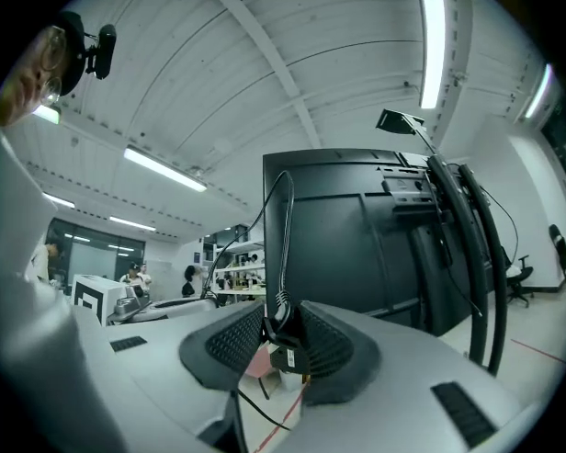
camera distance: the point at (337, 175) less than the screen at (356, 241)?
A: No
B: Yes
A: No
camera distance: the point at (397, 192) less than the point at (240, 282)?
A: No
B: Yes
B: Yes
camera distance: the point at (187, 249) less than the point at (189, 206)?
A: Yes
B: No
B: No
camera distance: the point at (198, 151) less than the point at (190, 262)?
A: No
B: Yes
B: Yes
